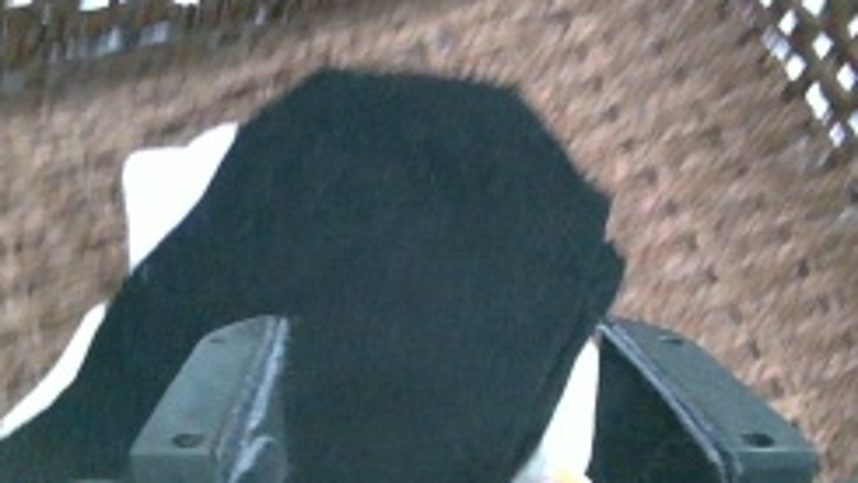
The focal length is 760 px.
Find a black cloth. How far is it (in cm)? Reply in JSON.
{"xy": [397, 222], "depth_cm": 15.4}
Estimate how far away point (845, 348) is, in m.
0.22
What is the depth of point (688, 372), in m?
0.09
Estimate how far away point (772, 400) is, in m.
0.21
